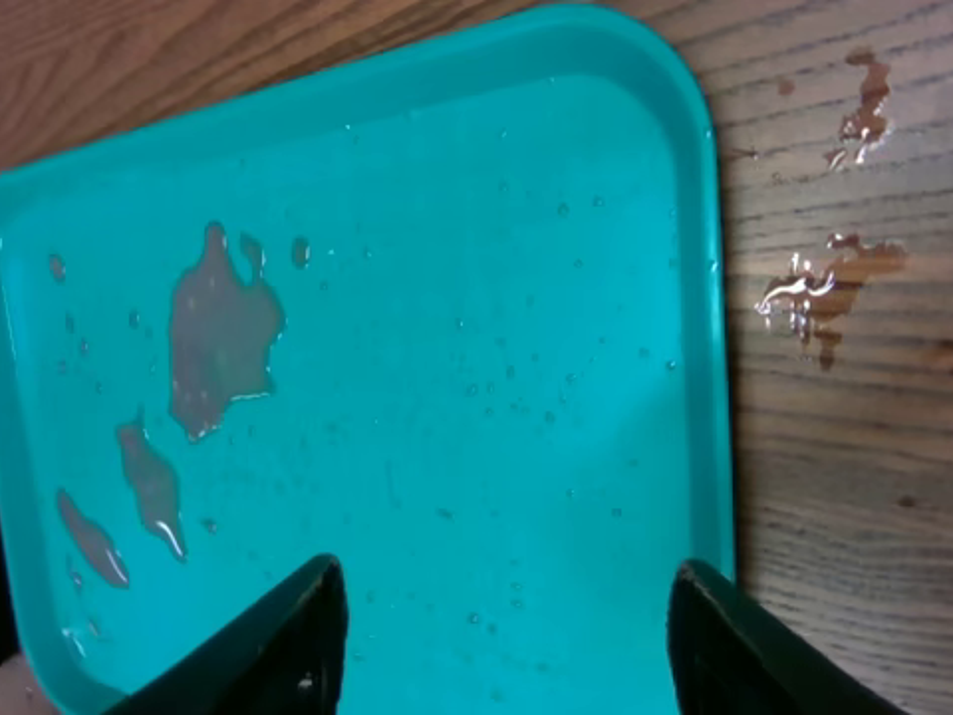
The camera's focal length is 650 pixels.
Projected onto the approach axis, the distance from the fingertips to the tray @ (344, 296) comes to 15.9cm.
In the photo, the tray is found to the left of the gripper.
